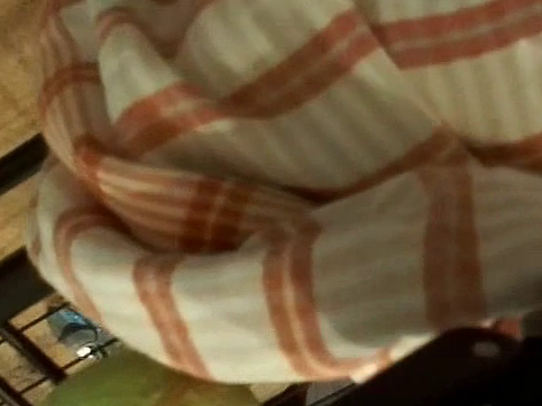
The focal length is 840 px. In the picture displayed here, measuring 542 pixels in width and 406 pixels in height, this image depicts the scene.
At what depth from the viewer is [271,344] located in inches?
6.60

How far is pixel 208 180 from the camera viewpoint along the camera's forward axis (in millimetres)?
177

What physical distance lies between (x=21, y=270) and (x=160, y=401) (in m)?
0.054

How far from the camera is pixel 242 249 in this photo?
17.2cm

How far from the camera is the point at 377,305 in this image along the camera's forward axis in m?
0.155

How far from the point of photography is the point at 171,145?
0.178 m

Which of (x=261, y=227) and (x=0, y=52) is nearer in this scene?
(x=261, y=227)

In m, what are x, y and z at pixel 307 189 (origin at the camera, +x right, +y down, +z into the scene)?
(0.008, -0.003, 0.175)

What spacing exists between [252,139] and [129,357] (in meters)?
0.073

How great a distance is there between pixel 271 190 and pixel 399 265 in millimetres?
35

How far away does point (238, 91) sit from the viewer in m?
0.175

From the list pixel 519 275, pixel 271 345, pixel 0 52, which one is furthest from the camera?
pixel 0 52

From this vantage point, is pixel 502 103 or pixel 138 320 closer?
pixel 502 103

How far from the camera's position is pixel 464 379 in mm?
111

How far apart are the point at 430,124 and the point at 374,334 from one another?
0.043m

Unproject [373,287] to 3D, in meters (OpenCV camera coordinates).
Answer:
(0.019, 0.016, 0.155)

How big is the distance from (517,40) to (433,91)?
0.019m

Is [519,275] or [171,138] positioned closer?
[519,275]

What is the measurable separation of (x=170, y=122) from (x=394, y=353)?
6.5 centimetres

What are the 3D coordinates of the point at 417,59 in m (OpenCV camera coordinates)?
(0.029, -0.028, 0.164)

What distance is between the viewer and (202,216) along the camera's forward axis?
0.582ft

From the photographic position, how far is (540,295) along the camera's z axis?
14.4 centimetres

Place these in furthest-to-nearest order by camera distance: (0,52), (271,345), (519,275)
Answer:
(0,52), (271,345), (519,275)
